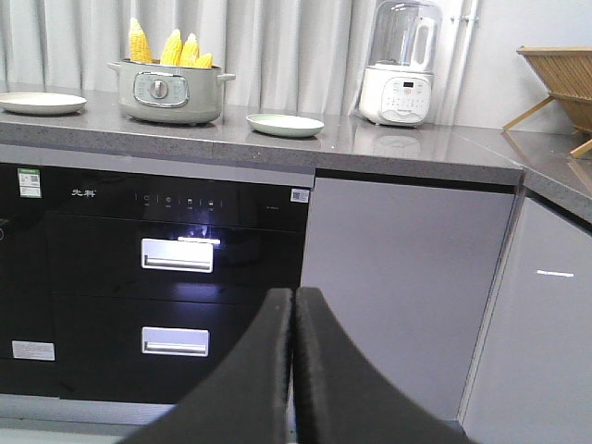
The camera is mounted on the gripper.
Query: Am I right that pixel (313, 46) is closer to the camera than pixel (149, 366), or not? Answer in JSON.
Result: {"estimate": false}
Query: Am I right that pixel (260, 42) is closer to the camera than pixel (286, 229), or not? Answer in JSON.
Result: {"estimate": false}
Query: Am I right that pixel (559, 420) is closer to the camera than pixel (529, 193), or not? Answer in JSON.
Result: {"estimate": true}
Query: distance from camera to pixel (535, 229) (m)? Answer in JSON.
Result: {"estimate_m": 0.970}
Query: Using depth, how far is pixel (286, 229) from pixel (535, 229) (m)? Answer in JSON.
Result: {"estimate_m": 0.530}
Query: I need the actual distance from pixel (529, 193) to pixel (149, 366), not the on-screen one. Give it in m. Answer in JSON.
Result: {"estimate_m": 0.998}
